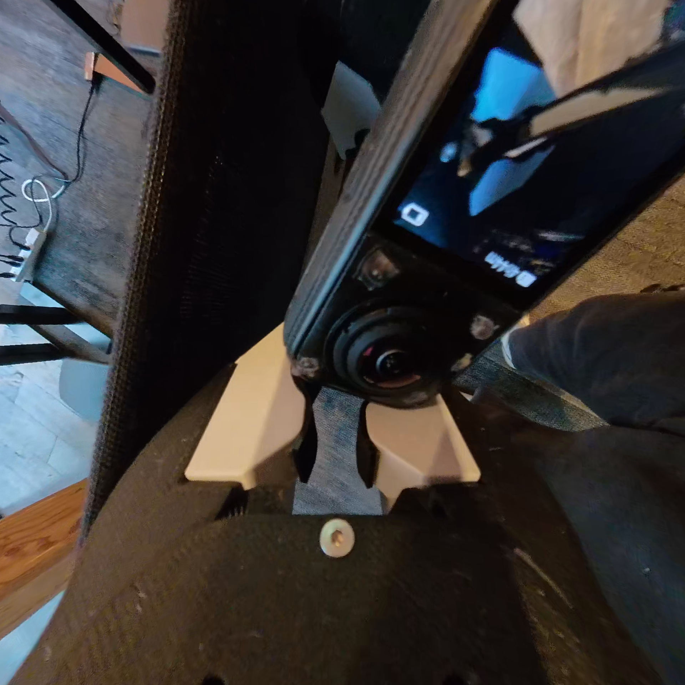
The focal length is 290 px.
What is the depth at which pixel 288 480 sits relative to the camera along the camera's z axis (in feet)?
0.230

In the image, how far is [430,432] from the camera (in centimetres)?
7.4

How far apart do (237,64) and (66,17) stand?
1.405m

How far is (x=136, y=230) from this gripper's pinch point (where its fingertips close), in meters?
0.094

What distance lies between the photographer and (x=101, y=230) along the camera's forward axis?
126.7cm

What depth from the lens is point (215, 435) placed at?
73 mm

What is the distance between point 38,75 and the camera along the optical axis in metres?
1.284

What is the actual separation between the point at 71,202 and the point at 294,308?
182.4 cm

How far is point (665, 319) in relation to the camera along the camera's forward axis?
332 millimetres

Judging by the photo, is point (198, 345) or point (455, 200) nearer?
point (455, 200)

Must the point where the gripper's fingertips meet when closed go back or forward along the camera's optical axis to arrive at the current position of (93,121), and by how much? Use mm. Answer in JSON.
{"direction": "forward", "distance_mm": 1086}

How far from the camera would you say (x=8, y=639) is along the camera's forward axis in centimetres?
156.4

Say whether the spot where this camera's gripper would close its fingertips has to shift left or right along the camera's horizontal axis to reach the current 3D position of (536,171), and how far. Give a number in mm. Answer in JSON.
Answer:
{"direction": "right", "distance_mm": 30}

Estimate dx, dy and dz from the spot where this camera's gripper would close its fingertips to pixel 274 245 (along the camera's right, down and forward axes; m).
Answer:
(-0.039, -0.042, 0.013)

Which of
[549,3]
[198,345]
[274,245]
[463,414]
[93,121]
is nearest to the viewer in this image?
[549,3]

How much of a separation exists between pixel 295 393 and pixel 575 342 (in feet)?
1.798

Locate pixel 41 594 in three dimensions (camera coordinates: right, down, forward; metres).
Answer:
(-0.710, 0.595, 0.678)

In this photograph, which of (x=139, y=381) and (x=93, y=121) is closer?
(x=139, y=381)

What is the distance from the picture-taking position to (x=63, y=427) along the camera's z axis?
1.388 meters

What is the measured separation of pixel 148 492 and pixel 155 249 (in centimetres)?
6.6

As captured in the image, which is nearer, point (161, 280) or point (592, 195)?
point (592, 195)

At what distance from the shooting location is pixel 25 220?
1.342 m

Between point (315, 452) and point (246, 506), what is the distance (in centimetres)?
2.5

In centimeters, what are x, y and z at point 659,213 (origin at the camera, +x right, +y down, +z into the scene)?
(93.2, -38.0, 84.5)

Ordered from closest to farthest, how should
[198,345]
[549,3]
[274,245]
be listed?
1. [549,3]
2. [198,345]
3. [274,245]

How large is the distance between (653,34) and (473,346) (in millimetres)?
49

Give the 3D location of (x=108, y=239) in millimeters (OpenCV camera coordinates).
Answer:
(-1028, -452, 1263)
